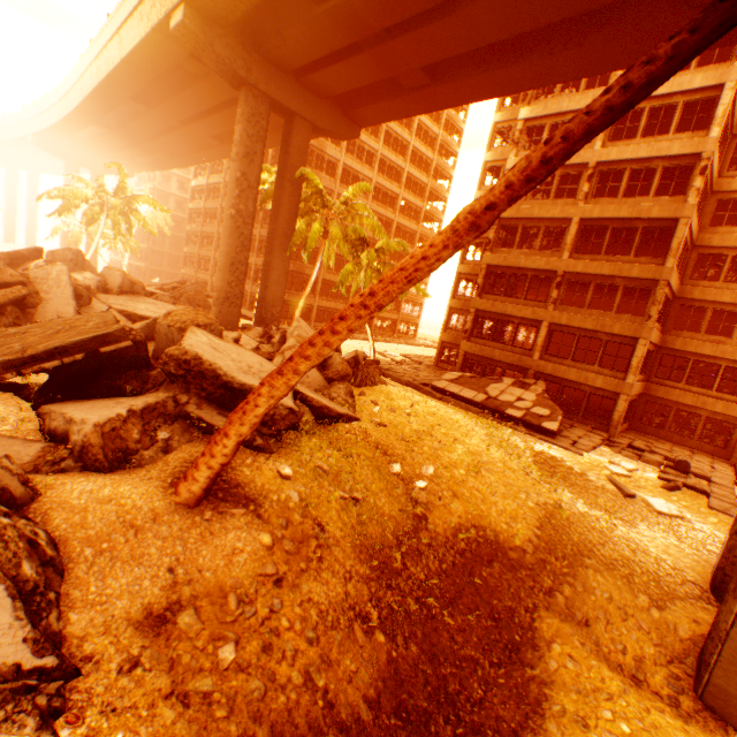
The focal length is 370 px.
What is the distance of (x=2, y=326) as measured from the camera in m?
13.8

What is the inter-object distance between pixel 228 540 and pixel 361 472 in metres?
3.52

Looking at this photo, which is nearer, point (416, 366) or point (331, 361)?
point (331, 361)

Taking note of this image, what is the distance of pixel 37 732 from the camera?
10.1ft

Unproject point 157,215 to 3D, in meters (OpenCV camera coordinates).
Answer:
(-31.54, -22.77, 55.00)

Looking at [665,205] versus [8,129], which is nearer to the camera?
[665,205]

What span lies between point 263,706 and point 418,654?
3131 millimetres

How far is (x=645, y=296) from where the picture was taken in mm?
25703

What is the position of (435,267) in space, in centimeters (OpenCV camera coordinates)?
(74, -110, 403)

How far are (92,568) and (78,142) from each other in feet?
196

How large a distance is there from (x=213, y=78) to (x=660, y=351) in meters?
32.1

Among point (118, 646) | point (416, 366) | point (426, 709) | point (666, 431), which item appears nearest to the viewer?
point (118, 646)

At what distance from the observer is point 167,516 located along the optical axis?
5371 mm

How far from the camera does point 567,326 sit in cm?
2153

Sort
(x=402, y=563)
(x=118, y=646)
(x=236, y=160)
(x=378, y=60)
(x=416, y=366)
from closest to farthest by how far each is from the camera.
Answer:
(x=118, y=646), (x=402, y=563), (x=378, y=60), (x=236, y=160), (x=416, y=366)

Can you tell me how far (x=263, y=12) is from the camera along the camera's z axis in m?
18.0

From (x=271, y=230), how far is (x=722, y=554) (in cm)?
2447

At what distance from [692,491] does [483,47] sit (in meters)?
21.2

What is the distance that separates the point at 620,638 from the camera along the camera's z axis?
27.9ft

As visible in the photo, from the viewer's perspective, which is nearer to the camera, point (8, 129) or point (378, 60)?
point (378, 60)

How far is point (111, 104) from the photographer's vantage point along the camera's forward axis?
3012cm

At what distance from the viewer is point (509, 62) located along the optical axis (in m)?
16.3

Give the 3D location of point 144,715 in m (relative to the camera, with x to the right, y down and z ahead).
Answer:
(-2.21, 3.43, 3.64)
